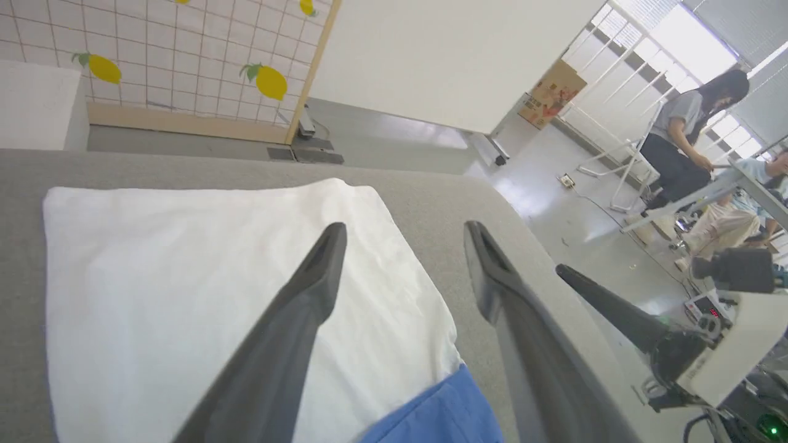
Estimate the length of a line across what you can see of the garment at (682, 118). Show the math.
Physical size ≈ 25.4 cm
Endpoints: (664, 104), (694, 127)
Size in the image = √((694 - 664)² + (127 - 104)²) = 38 px
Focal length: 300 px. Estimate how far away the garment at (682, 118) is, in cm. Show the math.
Depth = focal length × physical size / size in the image = 300 × 25.4 / 38 = 200.5 cm
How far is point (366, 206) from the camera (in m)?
0.42
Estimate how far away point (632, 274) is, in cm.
177.1
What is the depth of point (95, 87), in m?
0.63
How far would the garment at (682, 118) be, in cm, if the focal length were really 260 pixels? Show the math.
Depth = focal length × physical size / size in the image = 260 × 25.4 / 38 = 173.8 cm
